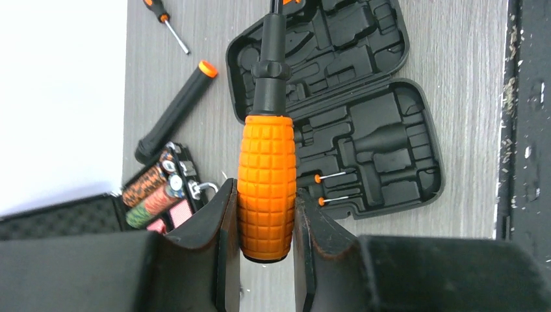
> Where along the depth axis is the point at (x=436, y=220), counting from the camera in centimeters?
About 31.8 cm from the camera.
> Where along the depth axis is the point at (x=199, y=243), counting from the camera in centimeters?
About 7.0 cm from the camera.
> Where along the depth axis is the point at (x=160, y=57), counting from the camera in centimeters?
About 58.4 cm from the camera.
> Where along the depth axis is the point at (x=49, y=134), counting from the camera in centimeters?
About 55.6 cm from the camera.
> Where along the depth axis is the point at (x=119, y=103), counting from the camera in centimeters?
About 66.7 cm from the camera.
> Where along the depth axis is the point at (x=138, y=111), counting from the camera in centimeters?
About 62.4 cm from the camera.
